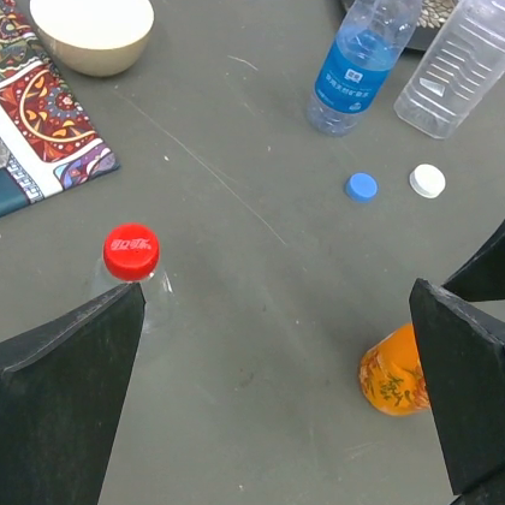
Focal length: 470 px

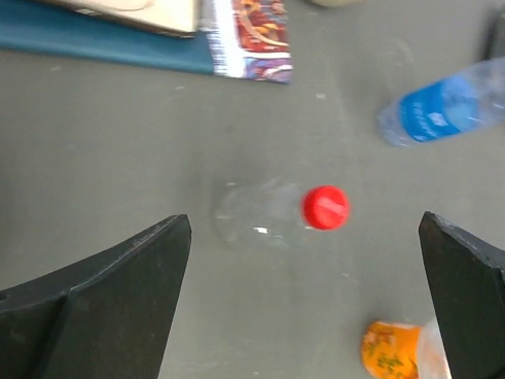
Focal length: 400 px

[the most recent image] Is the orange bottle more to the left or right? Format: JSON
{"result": "right"}
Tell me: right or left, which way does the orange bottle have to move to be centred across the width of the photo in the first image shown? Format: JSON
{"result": "left"}
